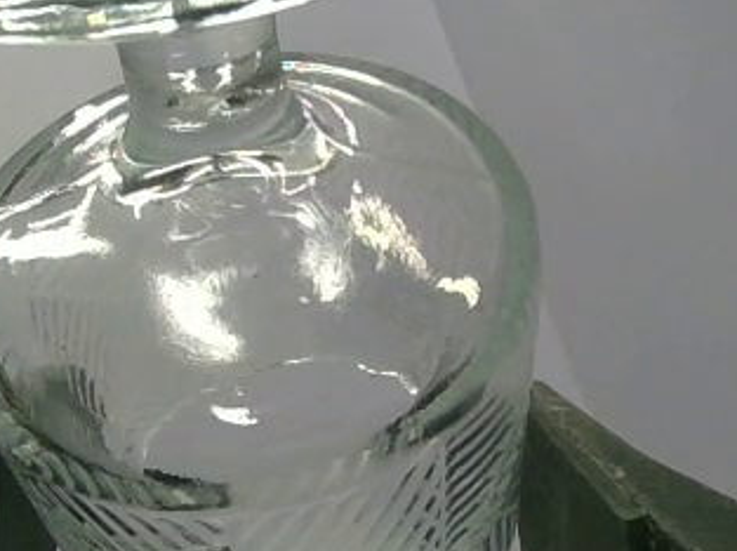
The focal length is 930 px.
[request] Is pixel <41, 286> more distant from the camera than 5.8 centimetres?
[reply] yes
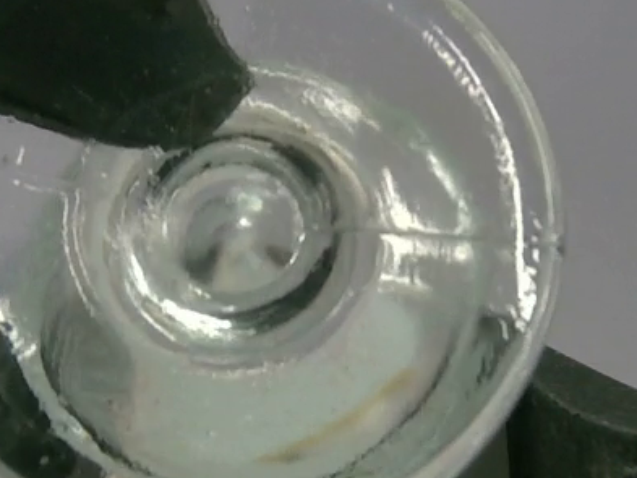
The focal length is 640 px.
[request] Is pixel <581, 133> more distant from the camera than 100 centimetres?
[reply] no
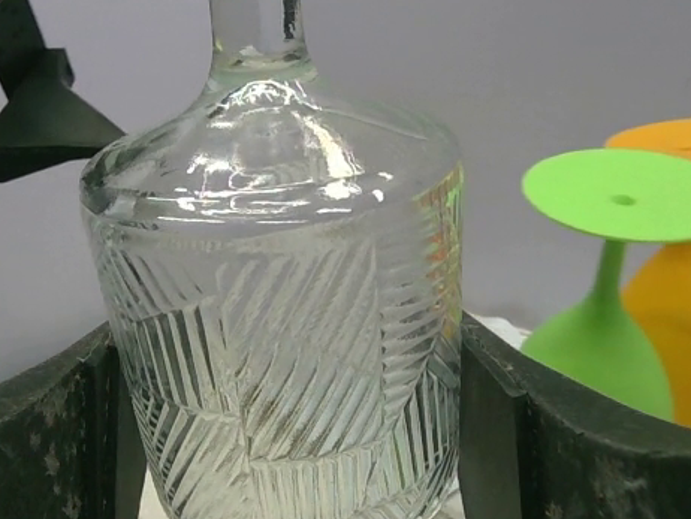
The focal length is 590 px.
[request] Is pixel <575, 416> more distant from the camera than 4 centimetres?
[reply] yes
